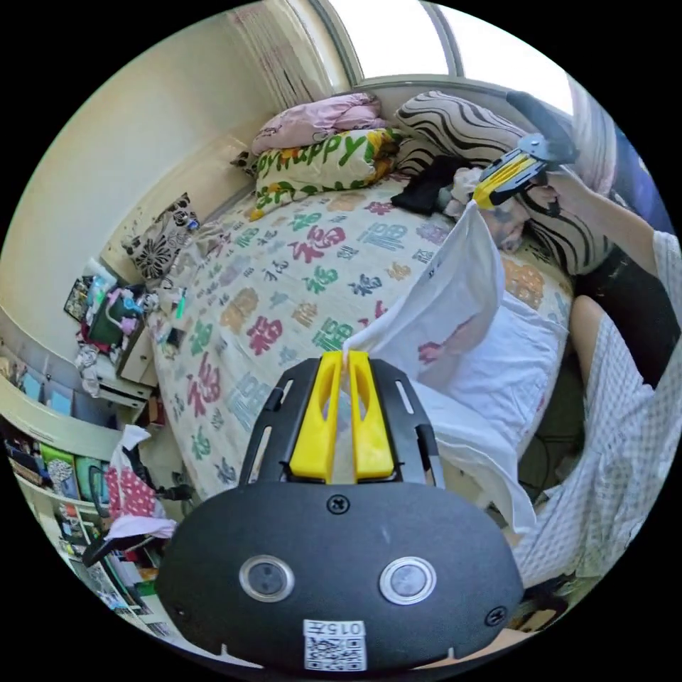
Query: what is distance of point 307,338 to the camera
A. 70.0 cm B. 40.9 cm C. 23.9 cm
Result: A
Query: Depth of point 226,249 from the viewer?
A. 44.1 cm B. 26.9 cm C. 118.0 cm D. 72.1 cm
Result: C
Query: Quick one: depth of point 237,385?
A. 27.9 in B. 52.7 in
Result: A
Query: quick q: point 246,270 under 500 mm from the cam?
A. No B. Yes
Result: A
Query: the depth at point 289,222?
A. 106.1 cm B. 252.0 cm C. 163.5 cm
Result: A
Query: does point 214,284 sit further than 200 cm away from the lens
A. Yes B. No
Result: B
